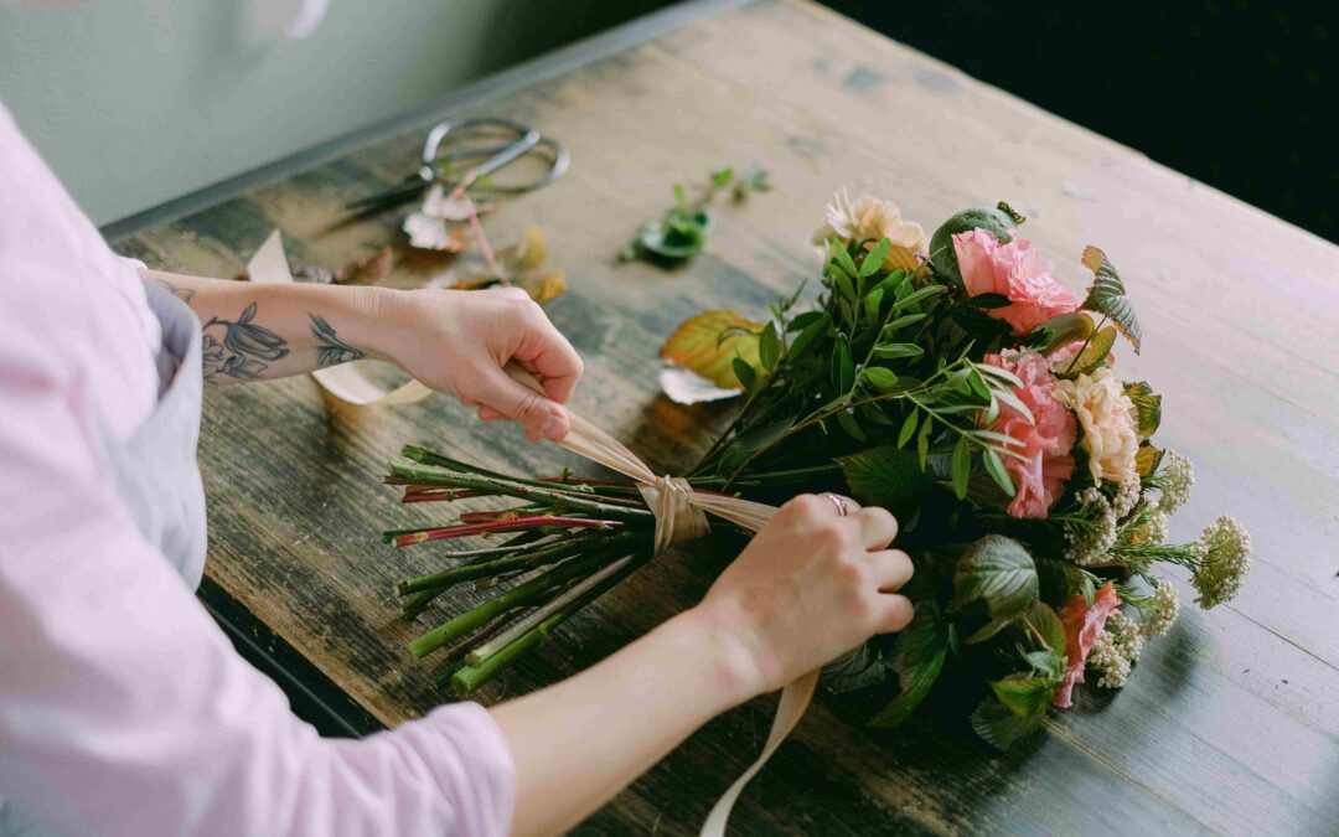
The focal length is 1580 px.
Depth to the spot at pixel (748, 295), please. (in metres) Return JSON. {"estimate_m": 1.055}
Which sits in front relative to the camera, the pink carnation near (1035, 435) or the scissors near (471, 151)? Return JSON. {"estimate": "pink carnation"}
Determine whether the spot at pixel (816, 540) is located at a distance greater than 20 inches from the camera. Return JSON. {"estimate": true}
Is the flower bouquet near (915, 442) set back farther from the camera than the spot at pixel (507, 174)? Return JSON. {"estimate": false}
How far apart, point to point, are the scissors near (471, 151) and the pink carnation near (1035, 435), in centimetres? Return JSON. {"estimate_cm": 54.4}
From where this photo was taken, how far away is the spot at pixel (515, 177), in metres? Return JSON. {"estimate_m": 1.137}
